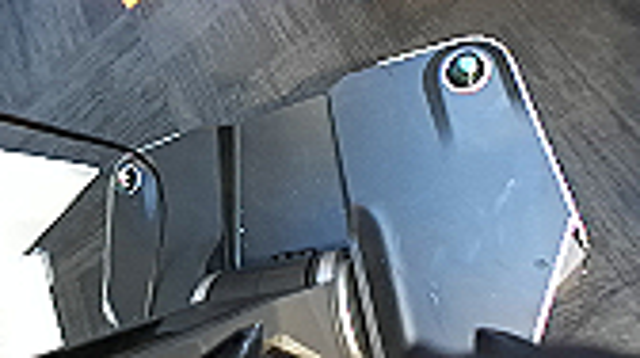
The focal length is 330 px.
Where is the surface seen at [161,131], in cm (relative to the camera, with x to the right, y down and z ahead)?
(-41.0, -13.9, 91.4)

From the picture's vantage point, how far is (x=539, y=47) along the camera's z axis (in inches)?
24.61

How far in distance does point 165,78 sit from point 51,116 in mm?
468

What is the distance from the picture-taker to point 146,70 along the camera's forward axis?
97.0 centimetres

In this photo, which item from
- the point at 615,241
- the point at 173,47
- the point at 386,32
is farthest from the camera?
the point at 173,47

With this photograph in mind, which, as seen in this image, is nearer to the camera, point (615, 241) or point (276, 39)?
point (615, 241)

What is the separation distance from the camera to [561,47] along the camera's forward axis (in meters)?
0.611

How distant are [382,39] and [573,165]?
446 millimetres

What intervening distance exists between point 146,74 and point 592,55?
1.057 metres

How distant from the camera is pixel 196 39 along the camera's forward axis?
36.28 inches

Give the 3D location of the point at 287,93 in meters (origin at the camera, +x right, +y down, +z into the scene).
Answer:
(-0.056, -0.215, 0.804)

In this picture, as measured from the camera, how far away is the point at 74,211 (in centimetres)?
95.8

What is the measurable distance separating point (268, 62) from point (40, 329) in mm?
922

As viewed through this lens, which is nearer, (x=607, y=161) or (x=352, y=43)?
(x=607, y=161)

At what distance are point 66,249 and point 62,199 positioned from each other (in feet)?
0.579

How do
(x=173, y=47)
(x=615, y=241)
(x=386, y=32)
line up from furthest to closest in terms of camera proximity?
(x=173, y=47) → (x=386, y=32) → (x=615, y=241)

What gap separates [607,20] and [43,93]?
153.3cm

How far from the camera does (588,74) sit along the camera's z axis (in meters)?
0.587

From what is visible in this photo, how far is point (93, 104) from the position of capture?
1024mm

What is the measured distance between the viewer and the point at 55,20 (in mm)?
1171

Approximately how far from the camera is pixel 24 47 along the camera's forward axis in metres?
1.208

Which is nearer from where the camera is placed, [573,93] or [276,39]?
[573,93]

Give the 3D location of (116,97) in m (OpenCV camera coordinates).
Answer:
(-0.586, -0.256, 0.996)
